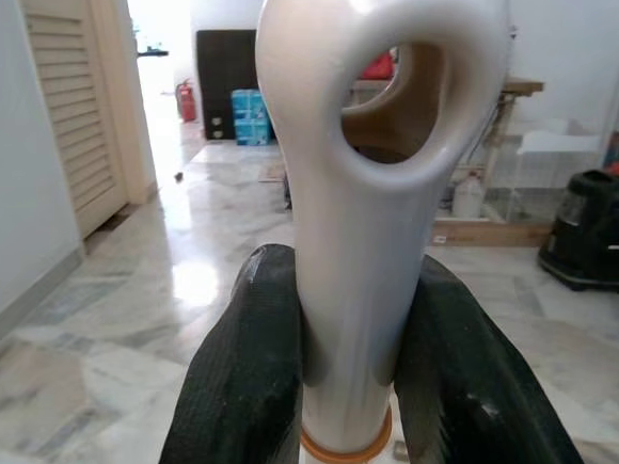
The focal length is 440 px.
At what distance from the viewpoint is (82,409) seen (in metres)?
1.089

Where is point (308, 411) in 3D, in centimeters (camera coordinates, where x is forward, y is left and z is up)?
(9.2, 0.0, -3.8)

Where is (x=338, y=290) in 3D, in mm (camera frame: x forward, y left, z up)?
(68, -5, -9)

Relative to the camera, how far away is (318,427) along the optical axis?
0.094 m

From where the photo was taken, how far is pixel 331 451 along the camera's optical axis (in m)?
0.098

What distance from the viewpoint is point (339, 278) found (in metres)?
0.066

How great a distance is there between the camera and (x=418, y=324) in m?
0.076

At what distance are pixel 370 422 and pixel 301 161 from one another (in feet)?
0.206

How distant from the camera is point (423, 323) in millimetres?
75

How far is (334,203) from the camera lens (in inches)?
2.37

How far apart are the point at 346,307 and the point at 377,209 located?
1.8 centimetres

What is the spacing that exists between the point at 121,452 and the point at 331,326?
43.82 inches

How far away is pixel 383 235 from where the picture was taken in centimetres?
6.2

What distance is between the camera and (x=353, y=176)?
0.190 feet

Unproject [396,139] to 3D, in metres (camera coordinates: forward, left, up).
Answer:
(0.068, -0.014, 0.015)
